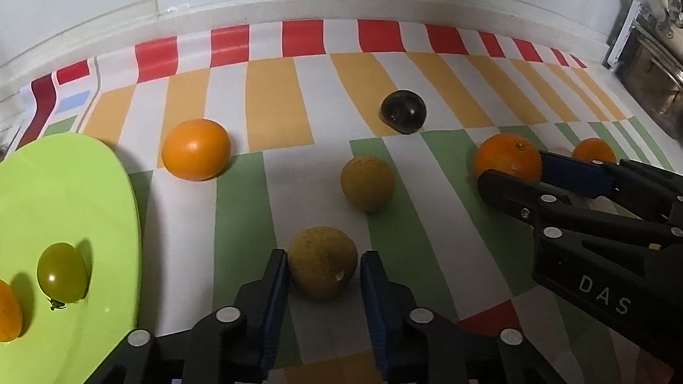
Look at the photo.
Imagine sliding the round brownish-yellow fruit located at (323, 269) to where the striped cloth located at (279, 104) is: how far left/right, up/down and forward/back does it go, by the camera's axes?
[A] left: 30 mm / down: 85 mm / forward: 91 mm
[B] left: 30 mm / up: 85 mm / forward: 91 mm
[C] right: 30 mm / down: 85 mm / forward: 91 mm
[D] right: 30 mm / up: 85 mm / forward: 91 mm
B

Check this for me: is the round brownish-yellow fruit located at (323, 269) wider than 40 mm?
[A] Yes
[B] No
B

